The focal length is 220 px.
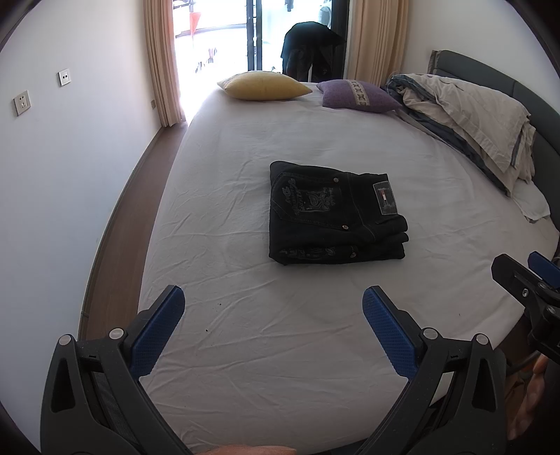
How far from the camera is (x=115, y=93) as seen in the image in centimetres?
102.6

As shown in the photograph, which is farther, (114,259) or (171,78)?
(171,78)

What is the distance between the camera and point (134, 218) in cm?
132.7

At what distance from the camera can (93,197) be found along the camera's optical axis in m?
0.996

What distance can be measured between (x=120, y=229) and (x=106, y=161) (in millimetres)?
500

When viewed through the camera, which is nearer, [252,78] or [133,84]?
[252,78]

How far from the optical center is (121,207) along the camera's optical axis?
137.7 centimetres

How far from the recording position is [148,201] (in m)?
1.433

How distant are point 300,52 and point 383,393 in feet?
7.561

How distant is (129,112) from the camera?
1282 mm

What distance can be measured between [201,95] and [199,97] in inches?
1.38

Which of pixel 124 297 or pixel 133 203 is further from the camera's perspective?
pixel 133 203

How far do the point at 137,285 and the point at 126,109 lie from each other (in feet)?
4.453

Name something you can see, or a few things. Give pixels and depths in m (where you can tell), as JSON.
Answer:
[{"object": "white bed sheet", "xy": [280, 343]}, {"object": "grey headboard", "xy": [539, 105]}, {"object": "purple pillow", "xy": [357, 95]}, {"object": "dark-clothed person", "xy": [308, 49], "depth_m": 1.517}, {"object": "yellow pillow", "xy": [263, 86]}, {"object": "bundled beige duvet", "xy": [473, 116]}]

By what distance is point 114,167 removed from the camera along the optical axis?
3.965 feet

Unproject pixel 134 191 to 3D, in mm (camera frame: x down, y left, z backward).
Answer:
(-284, 1200, -1508)

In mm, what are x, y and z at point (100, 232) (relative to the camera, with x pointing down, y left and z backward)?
(45, 1176, -1074)

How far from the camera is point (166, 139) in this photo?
2.026 meters
